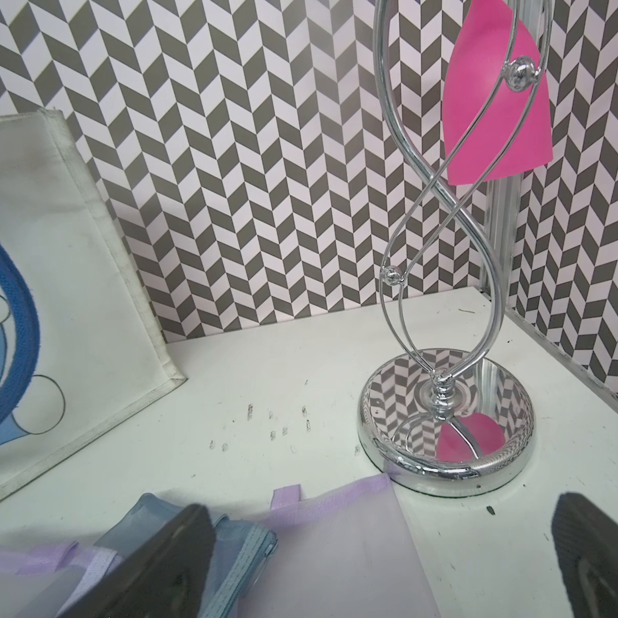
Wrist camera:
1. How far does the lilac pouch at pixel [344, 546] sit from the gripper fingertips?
Approx. 5.3 inches.
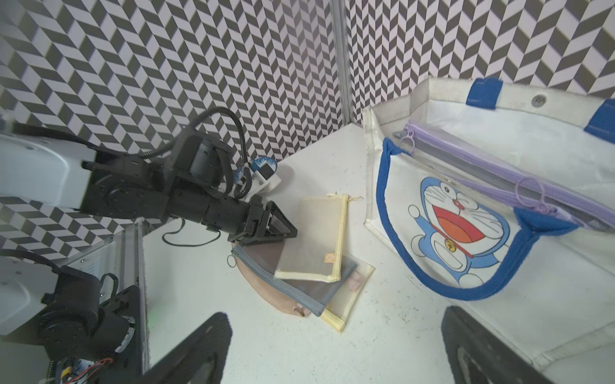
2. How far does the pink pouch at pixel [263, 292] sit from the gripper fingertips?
Approx. 13.3 inches.
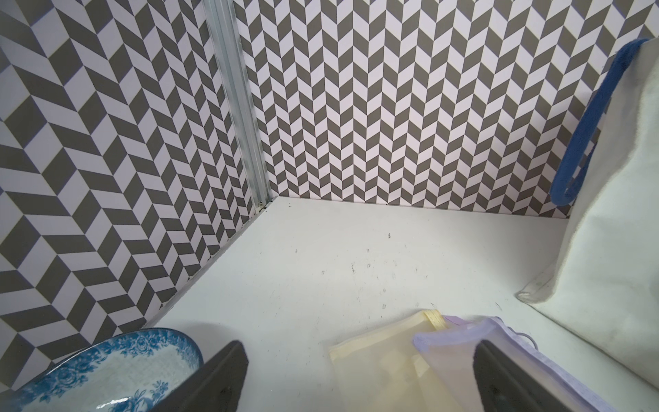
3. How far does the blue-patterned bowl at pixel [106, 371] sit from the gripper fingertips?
Approx. 8.5 inches.
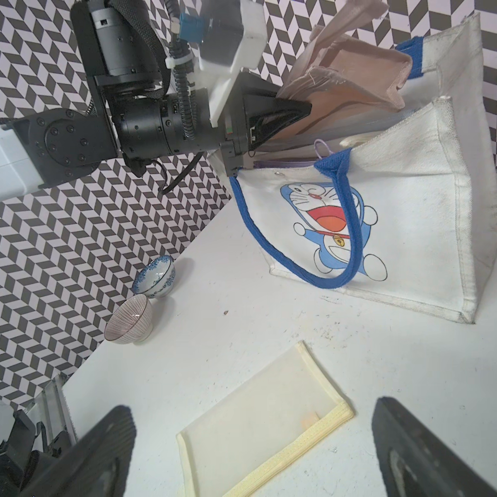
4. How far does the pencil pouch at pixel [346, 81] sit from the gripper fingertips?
Approx. 11.2 inches.
